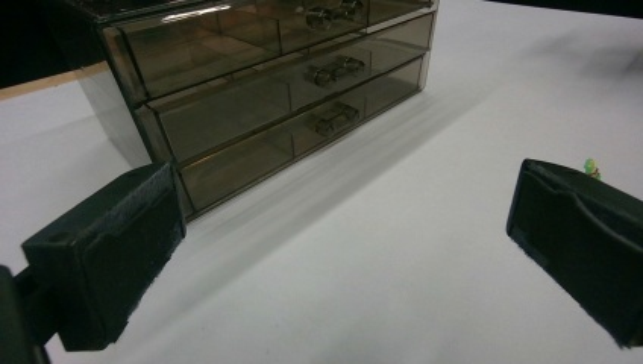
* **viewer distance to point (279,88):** 0.184 m
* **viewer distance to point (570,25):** 0.437 m
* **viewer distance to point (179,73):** 0.142 m
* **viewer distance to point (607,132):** 0.240 m
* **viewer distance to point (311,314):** 0.141 m
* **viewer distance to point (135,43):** 0.125 m
